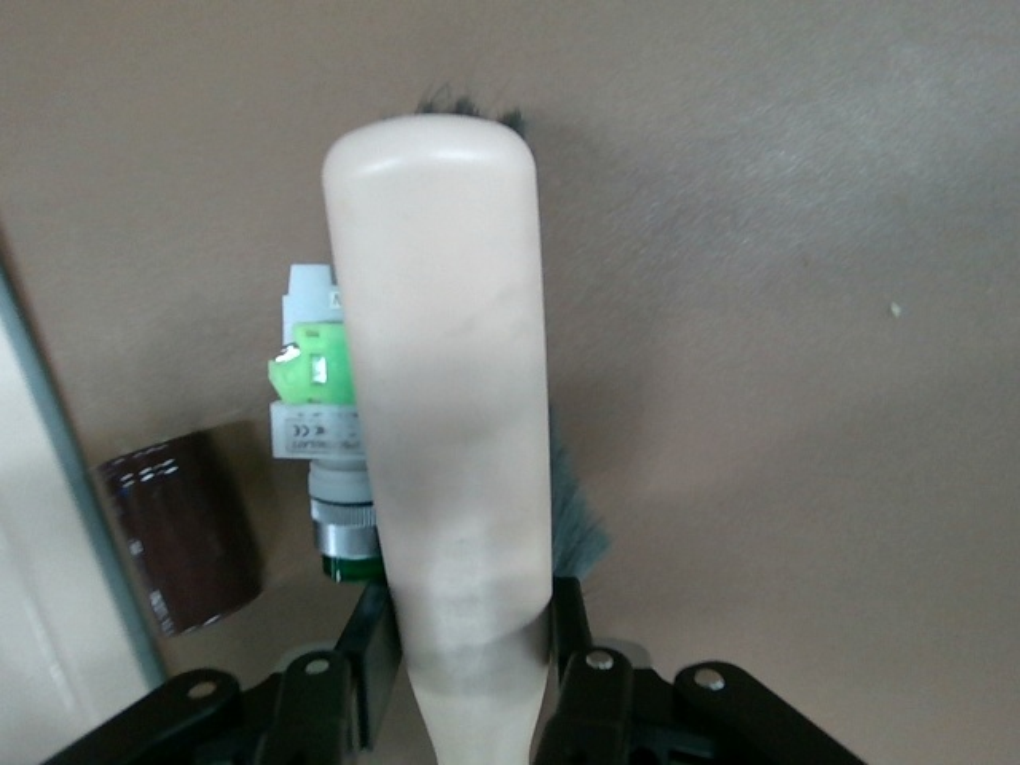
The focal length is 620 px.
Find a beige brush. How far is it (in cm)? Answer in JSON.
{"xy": [443, 383], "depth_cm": 11.7}
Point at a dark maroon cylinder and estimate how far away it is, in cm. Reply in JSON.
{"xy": [180, 534], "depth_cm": 17.3}
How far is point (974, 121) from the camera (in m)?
0.156
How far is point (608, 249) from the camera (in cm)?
16.9
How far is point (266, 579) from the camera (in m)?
0.192
